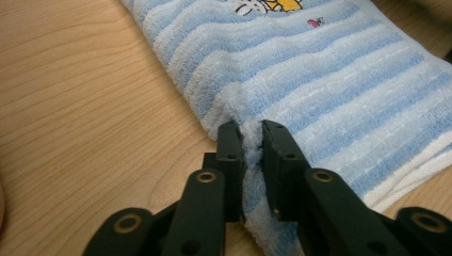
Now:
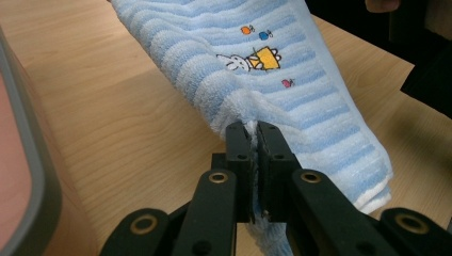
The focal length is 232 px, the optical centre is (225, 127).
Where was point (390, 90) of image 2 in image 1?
out of view
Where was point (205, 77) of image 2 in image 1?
moved
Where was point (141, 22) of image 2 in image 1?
out of view
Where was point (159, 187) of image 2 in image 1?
[121, 123]
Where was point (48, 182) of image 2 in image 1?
out of view
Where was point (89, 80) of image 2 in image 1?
out of view
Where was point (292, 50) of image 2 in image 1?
out of view
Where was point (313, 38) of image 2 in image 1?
out of view
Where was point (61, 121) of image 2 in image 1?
out of view
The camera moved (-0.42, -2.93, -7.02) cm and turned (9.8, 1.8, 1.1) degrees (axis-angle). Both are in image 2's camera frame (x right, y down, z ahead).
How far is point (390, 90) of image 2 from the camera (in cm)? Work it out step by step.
Match in image 1: out of view, so can't triangulate
Estimated depth ≈ 29.2 cm
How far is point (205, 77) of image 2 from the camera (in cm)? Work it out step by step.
Match in image 1: it moved, so can't triangulate
Estimated depth ≈ 13.3 cm
